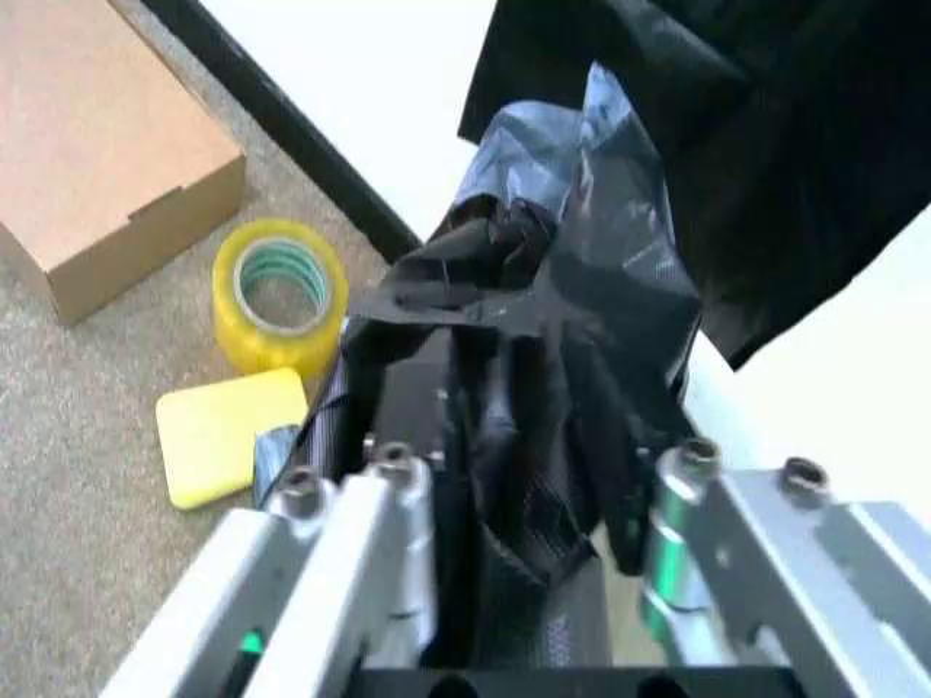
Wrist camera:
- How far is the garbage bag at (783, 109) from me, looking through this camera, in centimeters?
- Roughly 28.7 centimeters
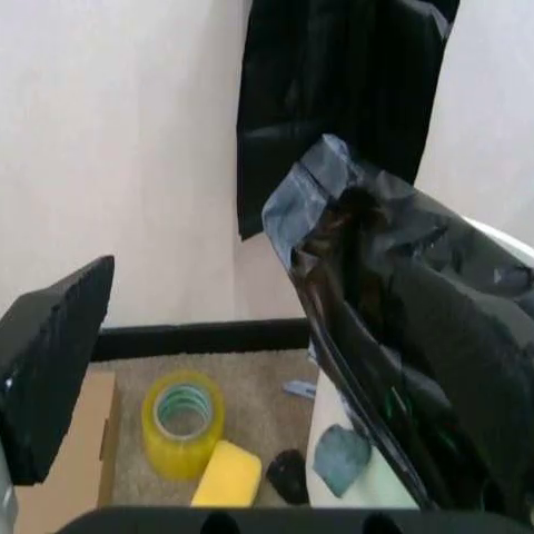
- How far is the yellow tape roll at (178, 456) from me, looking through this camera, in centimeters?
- Roughly 49.0 centimeters
